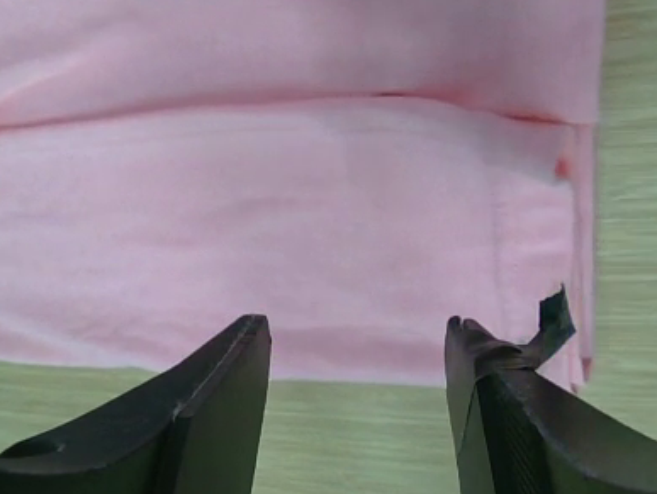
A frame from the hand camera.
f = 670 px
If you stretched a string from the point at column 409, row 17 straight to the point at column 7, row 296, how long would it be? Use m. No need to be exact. 0.22 meters
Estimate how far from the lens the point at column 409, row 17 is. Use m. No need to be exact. 0.18 meters
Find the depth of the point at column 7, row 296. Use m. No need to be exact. 0.30 meters
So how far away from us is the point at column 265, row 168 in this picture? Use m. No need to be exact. 0.22 meters
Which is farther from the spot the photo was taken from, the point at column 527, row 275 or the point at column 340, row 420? the point at column 340, row 420
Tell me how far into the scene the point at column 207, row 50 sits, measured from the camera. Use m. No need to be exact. 0.20 meters
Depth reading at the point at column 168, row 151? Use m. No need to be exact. 0.23 meters
